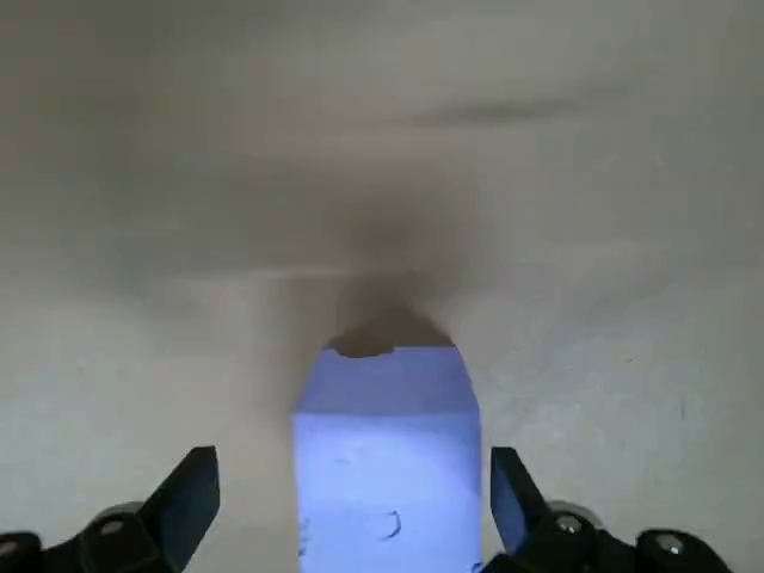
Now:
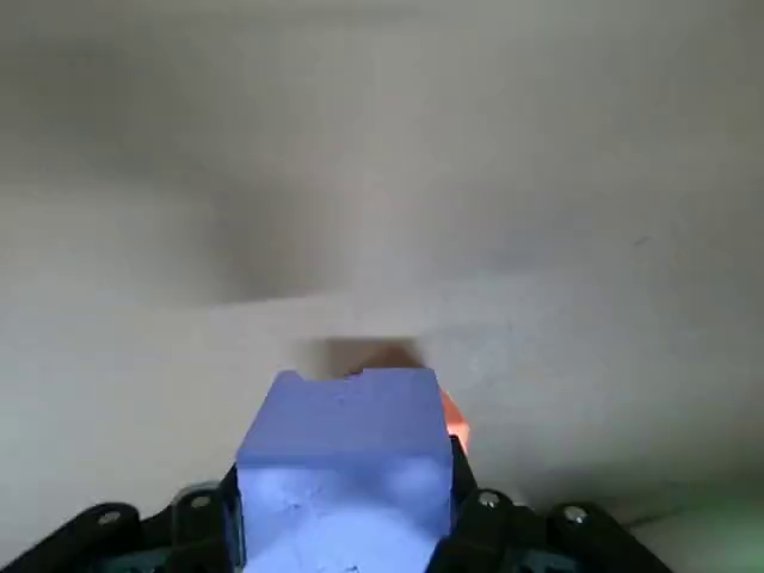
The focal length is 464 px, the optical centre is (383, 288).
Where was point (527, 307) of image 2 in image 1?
[709, 381]
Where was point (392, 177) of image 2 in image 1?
[503, 189]
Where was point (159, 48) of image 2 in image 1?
[185, 24]
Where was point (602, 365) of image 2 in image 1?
out of view
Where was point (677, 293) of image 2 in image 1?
out of view
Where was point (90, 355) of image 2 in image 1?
[103, 425]
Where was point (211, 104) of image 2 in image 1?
[252, 96]
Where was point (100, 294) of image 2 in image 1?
[115, 349]
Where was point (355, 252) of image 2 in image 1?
[448, 298]
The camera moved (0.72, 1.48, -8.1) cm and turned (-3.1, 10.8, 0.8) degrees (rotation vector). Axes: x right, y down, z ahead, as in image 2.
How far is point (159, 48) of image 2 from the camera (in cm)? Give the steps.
Same point in image 1: (185, 24)
Lens distortion: small
Corrected for the turn = (185, 24) rotated by (3.1, -10.8, -0.8) degrees = (57, -39)
Shift in x = 57 - 159 = -102 px
Pixels from centre = 57 - 383 = -326 px
Depth = (focal length * move right - pixels from centre * move ahead) / shift = (464 * 0.72 - (-326) * (-8.1)) / (-102) = (334.08 - 2640.6) / (-102) = -2306.52 / (-102) = 22.6 cm
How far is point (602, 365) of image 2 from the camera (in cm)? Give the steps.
Same point in image 1: out of view, so can't triangulate
Depth by eye ≈ 32.5 cm
